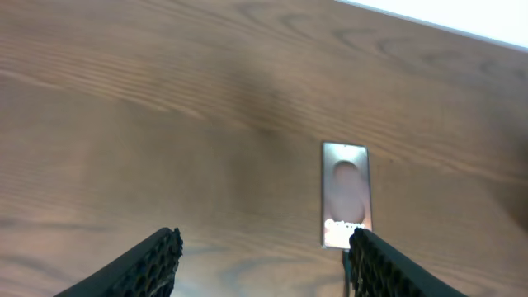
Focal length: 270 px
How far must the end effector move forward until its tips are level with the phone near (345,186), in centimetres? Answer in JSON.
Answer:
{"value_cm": 27.7}
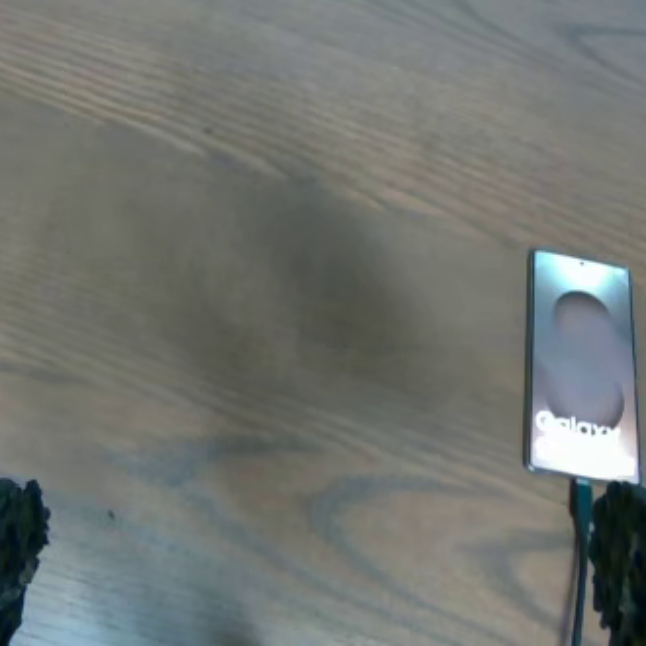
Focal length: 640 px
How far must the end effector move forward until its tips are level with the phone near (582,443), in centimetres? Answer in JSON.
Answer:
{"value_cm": 26.0}
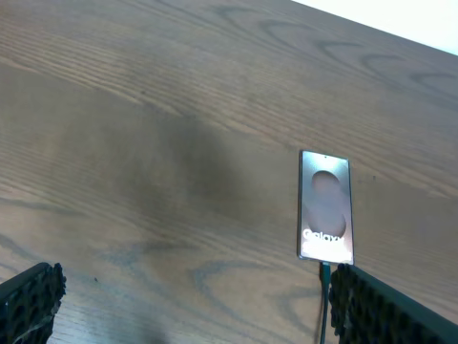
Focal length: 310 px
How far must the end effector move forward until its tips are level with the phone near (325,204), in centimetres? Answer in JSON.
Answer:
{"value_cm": 30.6}
